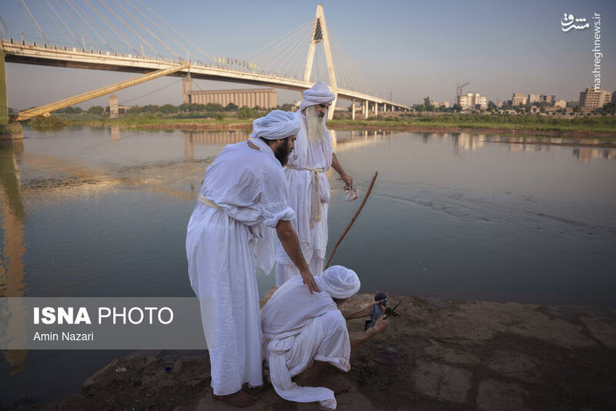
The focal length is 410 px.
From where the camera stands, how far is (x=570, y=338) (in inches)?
116

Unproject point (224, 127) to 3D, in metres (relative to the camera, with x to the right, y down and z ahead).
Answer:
(-8.37, -7.83, 41.44)

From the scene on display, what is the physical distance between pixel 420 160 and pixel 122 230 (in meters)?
11.2

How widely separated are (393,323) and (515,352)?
0.85m

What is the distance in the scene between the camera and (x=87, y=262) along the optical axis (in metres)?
4.46

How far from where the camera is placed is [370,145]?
819 inches

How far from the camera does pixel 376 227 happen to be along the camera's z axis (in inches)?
238

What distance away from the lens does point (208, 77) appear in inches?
1601

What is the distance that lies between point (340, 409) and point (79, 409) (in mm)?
1412

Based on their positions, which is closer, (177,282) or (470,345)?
(470,345)

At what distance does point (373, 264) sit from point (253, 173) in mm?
2779

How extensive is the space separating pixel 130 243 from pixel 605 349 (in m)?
4.80

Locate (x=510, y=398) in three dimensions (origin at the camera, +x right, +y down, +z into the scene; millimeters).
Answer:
(1117, 1066, 2285)

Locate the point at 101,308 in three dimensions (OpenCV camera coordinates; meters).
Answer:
(-1.71, 0.85, 3.42)

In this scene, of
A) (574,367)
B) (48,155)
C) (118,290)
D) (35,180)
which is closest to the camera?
(574,367)

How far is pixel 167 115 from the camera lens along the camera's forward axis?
73250 mm

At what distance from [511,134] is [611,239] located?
29323 millimetres

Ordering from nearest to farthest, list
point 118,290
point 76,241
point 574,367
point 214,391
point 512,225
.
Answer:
point 214,391 → point 574,367 → point 118,290 → point 76,241 → point 512,225

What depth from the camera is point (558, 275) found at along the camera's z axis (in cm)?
431

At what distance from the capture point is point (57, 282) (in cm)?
391

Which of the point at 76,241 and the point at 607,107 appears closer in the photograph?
the point at 76,241

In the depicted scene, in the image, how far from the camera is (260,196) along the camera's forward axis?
212 centimetres

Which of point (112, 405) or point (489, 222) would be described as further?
point (489, 222)
